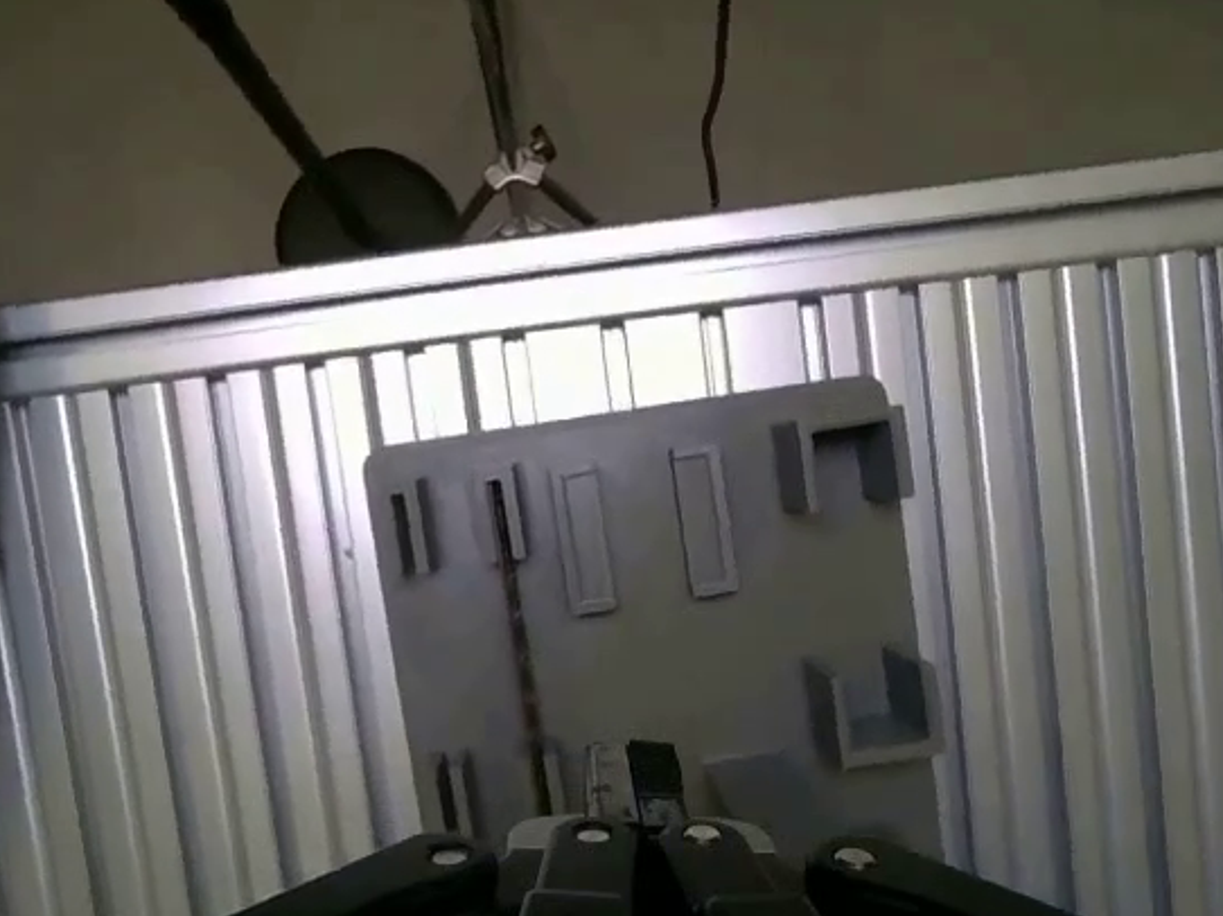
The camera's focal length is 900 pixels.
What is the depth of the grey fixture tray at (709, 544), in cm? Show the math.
Physical span ≈ 20.4 cm
Edge pixels: (401, 677), (911, 613)
Span in pixels = √((911 − 401)² + (677 − 613)²) = 514 px
Distance = focal length × physical span / span in pixels = 900 × 20.4 / 514 = 35.7 cm
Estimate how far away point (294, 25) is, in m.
1.134
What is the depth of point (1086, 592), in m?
0.361
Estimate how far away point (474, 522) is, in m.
0.348
